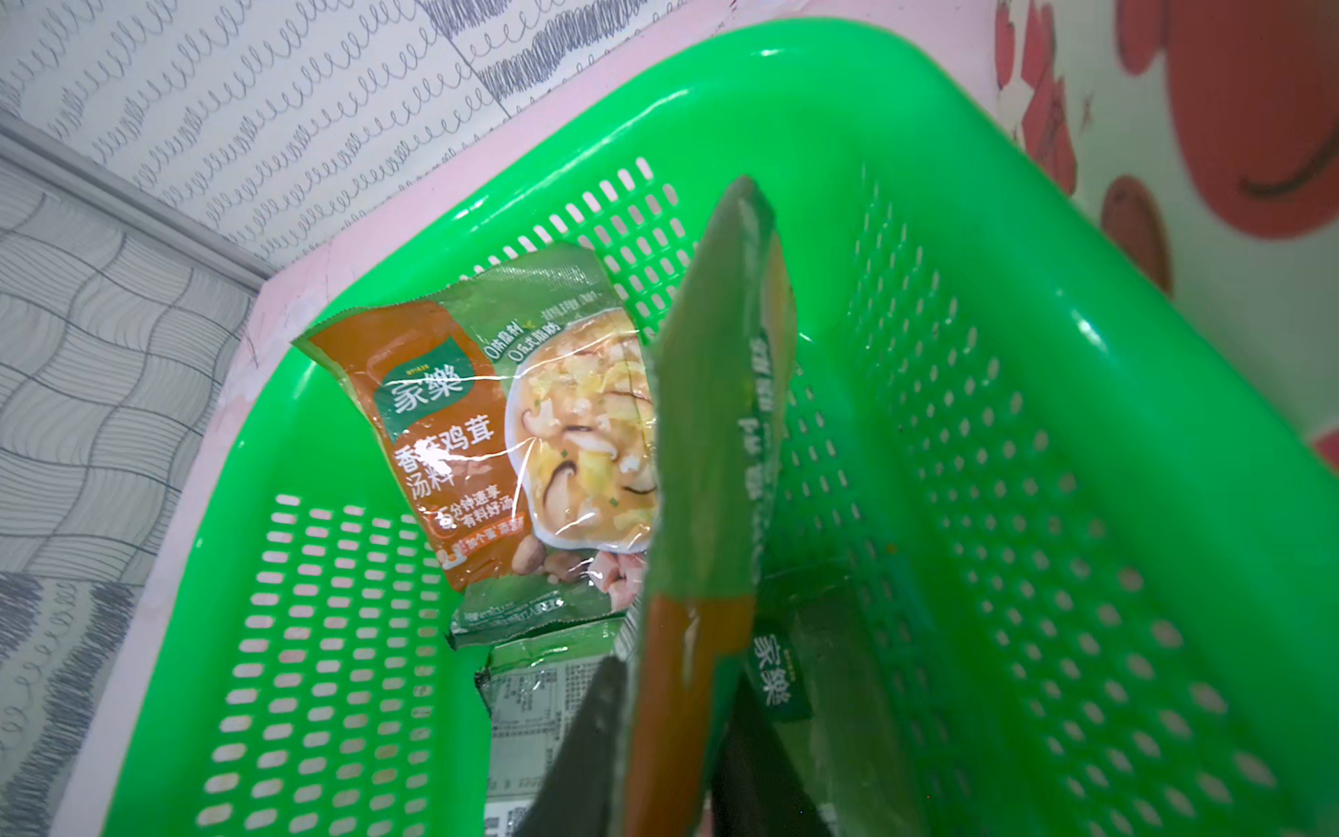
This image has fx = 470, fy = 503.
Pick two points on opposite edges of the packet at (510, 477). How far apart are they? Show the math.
Physical span ≈ 12.8 cm
Opposite edges: (449, 286), (557, 623)
Span in pixels = √((557 - 449)² + (623 - 286)²) = 354 px
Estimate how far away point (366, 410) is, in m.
0.19
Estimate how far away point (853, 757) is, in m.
0.13
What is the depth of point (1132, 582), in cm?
7.2
